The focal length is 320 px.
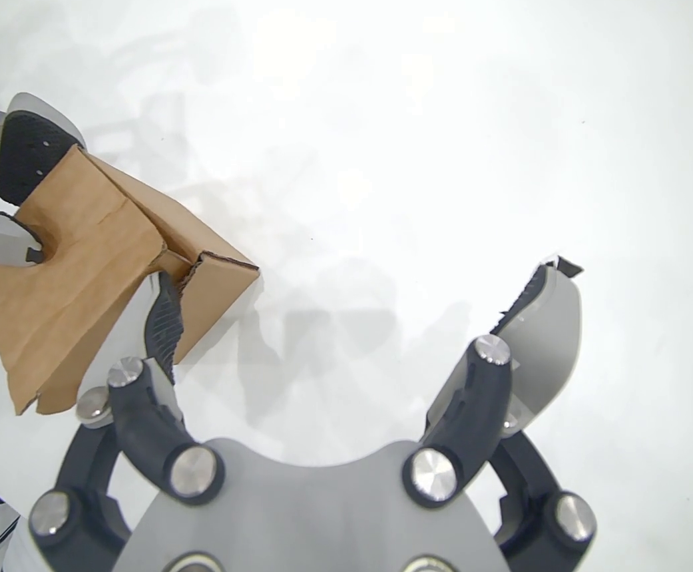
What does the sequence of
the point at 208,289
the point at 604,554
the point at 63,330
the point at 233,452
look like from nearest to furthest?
the point at 233,452, the point at 63,330, the point at 208,289, the point at 604,554

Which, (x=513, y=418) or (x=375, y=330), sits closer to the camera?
(x=513, y=418)

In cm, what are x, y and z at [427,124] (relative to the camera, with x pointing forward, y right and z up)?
(20.2, 5.2, 10.5)

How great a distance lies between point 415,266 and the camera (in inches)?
7.89

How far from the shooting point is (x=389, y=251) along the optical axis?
0.201 m

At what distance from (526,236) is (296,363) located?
6.40 inches

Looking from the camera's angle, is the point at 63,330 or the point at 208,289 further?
the point at 208,289

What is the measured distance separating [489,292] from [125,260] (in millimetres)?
191

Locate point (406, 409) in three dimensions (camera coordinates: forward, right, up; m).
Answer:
(0.198, 0.034, -0.073)

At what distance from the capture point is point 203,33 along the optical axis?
0.207 m

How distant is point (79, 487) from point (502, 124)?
255 millimetres

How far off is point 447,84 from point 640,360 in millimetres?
210

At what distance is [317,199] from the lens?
203mm

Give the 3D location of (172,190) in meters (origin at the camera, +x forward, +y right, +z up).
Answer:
(0.205, -0.121, 0.065)

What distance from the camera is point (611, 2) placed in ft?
0.654

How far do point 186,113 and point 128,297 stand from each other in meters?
0.157

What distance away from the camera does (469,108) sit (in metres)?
0.201

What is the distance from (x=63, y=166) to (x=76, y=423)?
0.573ft

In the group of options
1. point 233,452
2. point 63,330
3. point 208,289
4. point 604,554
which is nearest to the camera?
point 233,452

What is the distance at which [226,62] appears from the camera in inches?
8.13

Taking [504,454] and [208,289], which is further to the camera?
[208,289]

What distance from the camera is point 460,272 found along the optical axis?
20.0cm

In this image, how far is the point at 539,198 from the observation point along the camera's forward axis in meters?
0.199
